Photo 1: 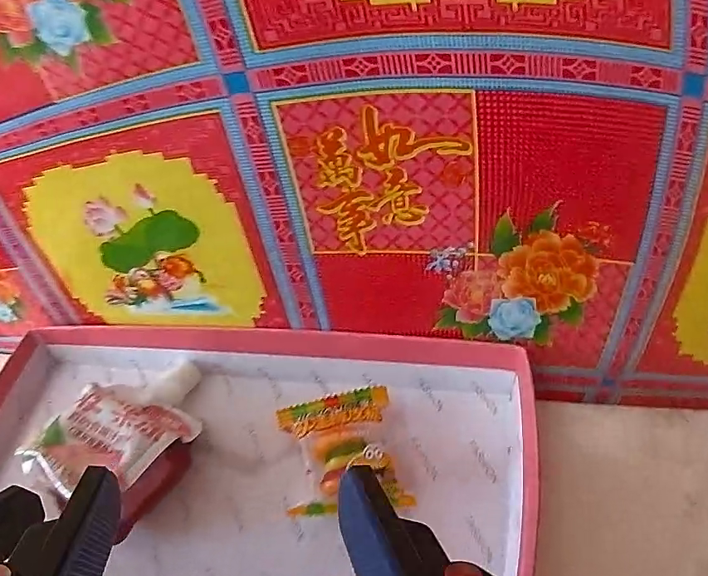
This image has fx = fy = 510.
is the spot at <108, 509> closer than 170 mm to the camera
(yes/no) yes
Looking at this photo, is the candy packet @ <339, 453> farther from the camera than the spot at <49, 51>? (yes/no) yes
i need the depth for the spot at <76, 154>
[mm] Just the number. 180
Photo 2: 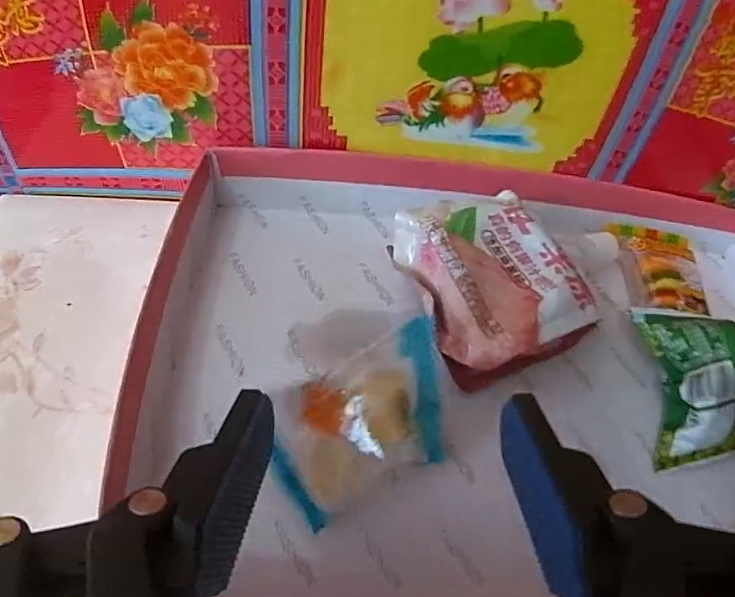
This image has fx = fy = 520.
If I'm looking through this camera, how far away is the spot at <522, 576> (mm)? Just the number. 146
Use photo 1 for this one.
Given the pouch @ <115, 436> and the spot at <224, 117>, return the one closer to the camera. spot at <224, 117>
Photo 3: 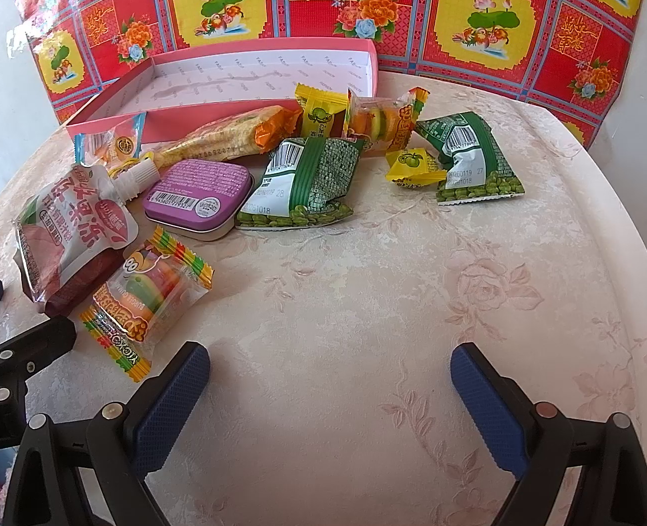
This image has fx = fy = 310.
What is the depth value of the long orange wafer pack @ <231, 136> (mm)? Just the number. 153
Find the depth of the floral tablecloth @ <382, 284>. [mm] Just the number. 134
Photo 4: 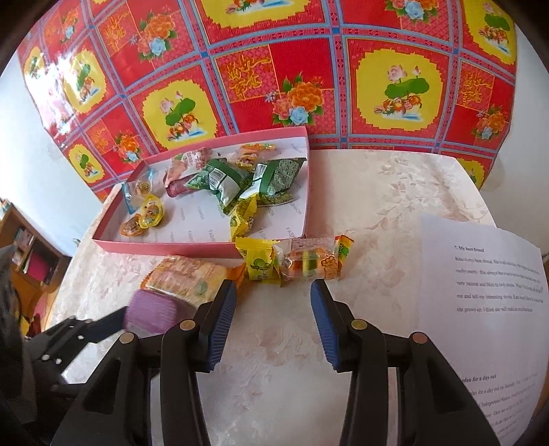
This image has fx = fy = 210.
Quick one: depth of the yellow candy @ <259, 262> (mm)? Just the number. 142
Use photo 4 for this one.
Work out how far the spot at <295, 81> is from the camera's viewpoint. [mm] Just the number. 195
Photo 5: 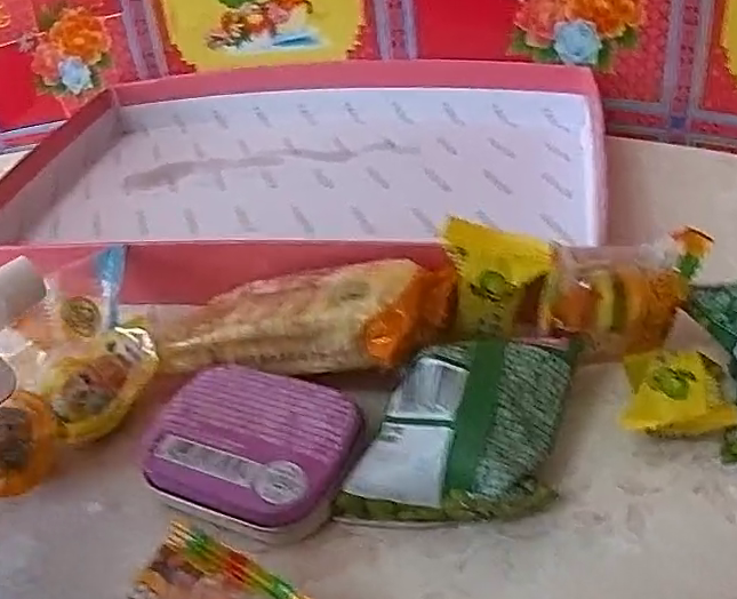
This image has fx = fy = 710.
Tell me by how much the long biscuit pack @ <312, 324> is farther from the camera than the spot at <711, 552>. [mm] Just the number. 38
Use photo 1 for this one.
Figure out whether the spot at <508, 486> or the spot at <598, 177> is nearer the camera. spot at <598, 177>
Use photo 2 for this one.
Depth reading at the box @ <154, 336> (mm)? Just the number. 159
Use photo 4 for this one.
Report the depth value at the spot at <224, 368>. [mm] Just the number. 128
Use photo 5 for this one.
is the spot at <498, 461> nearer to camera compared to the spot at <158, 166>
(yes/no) yes
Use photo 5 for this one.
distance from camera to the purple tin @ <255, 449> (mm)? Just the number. 180
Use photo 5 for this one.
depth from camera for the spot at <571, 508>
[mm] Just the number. 173
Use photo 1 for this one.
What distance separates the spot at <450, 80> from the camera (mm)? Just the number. 145
